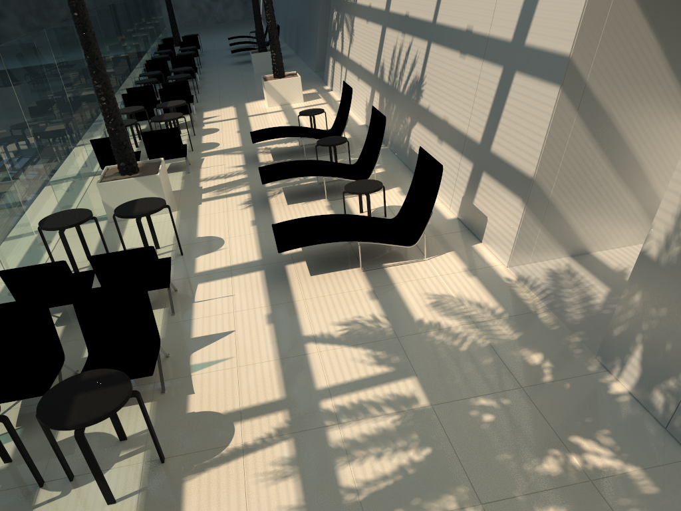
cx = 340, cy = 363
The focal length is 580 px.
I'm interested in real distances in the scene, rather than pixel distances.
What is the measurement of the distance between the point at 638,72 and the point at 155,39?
873 inches

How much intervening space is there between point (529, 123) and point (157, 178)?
5.82 m

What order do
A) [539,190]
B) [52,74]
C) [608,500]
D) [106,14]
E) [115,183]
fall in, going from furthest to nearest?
1. [106,14]
2. [52,74]
3. [115,183]
4. [539,190]
5. [608,500]

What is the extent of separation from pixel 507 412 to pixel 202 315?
12.0 ft

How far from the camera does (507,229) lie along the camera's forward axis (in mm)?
6886

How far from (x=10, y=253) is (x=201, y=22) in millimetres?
40732

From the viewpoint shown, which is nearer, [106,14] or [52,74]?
[52,74]

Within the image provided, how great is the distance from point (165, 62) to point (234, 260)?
15945 mm

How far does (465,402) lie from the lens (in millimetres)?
4988

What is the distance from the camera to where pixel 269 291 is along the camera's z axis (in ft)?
23.0

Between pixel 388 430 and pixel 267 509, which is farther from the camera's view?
pixel 388 430

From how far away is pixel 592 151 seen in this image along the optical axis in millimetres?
6289

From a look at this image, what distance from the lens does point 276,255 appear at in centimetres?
786

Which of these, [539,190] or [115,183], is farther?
[115,183]

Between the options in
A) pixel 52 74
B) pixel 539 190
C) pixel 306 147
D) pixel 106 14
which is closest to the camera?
pixel 539 190

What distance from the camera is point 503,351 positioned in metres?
5.54

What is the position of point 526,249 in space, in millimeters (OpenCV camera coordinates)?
(2187, -1336, 6823)

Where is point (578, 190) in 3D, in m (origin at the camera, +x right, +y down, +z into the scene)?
(2.68, -1.94, 6.52)

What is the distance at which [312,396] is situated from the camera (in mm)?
5266

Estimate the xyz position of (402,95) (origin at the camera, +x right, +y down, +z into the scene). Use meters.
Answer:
(1.13, -4.94, 10.70)

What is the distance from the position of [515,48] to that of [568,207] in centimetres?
195

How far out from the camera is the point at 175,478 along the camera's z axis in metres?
4.59

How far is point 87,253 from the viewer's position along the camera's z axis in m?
8.30
